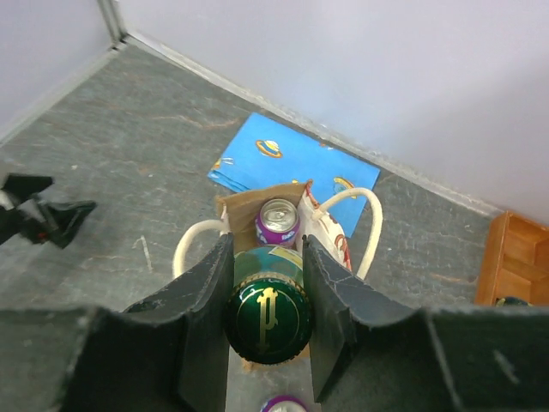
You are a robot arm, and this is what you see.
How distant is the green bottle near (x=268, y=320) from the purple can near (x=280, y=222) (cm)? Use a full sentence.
The real-world distance between the purple can near (x=280, y=222) and the green bottle near (x=268, y=320) is approximately 37.5 cm.
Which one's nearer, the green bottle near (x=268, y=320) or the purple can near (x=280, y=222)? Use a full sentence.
The green bottle near (x=268, y=320) and the purple can near (x=280, y=222) differ in depth, and the closer of them is the green bottle.
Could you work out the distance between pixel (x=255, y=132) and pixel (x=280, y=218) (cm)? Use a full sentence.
distance from pixel (x=255, y=132) to pixel (x=280, y=218) is roughly 26.8 cm
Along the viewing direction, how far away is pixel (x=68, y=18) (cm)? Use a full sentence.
From the lens, pixel (x=68, y=18) is about 70.0 cm away.
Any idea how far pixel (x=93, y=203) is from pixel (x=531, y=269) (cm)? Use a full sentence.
The straight-line distance between pixel (x=93, y=203) and pixel (x=531, y=269) is 73.2 cm.
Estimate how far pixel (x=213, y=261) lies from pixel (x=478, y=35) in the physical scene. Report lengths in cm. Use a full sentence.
The segment joining pixel (x=478, y=35) and pixel (x=213, y=261) has a length of 50.8 cm.
